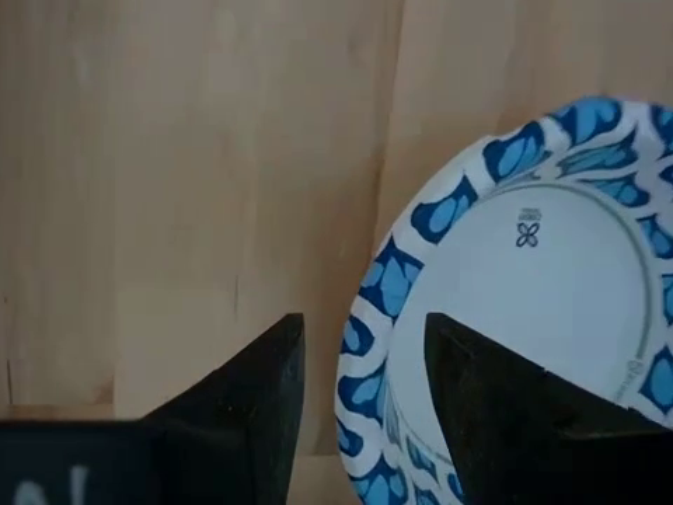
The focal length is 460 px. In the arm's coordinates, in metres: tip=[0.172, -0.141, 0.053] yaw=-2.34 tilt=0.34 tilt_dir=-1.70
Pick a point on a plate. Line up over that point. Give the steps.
Plate: at (582, 237)
Going straight down, the gripper lands at: (303, 277)
Error right in the picture: about 0.130 m
Error up in the picture: about 0.013 m
Picture right, in the arm's axes = (cos(yaw), sin(yaw)) = (cos(-2.34), sin(-2.34)) = (-0.696, -0.718)
Picture up, in the arm's axes = (-sin(yaw), cos(yaw)) = (0.718, -0.696)
Move = error right * picture right + error up * picture up = 0.130 * (-0.696, -0.718) + 0.013 * (0.718, -0.696) = (-0.081, -0.102) m
Goal = tip + move = (0.172, -0.141) + (-0.081, -0.102) = (0.091, -0.243) m
Length of the move = sqrt((-0.081)^2 + (-0.102)^2) = 0.130 m
Lined up already (within 0.02 m)? 0.130 >= 0.02, so no
